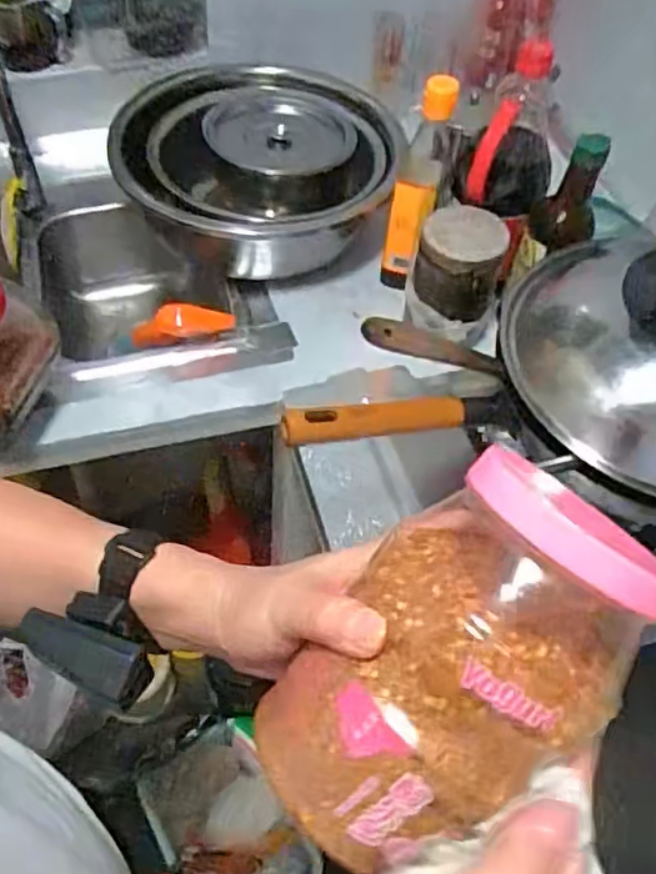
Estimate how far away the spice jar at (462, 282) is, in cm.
83.4
